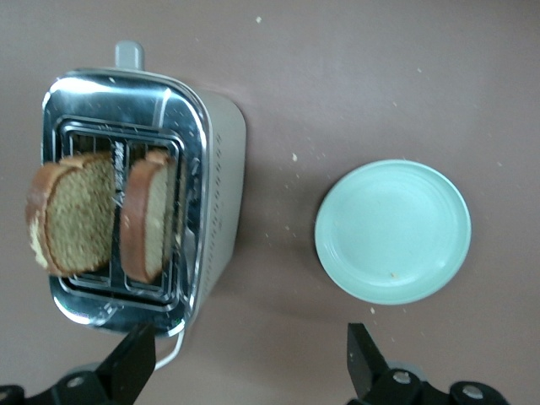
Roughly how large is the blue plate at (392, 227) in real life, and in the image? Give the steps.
Physical span ≈ 20.0 cm
Edge pixels: (315, 232), (471, 232)
Span in the image = 471 − 315 = 156 px
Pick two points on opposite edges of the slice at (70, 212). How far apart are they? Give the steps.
Physical span ≈ 10.1 cm
Edge pixels: (70, 157), (70, 275)
Span in the image = 275 − 157 = 118 px
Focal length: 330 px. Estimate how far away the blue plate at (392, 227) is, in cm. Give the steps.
Distance from the camera = focal length × physical span / span in the image = 330 × 20.0 / 156 = 42.3 cm
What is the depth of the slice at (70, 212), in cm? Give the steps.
Distance from the camera = focal length × physical span / span in the image = 330 × 10.1 / 118 = 28.2 cm
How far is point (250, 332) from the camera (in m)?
0.513
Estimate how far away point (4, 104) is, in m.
0.467
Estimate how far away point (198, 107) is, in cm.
26.5
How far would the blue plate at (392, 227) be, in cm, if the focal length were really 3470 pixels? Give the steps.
Distance from the camera = focal length × physical span / span in the image = 3470 × 20.0 / 156 = 444.9 cm
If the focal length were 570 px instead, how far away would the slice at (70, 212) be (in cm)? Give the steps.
Distance from the camera = focal length × physical span / span in the image = 570 × 10.1 / 118 = 48.8 cm
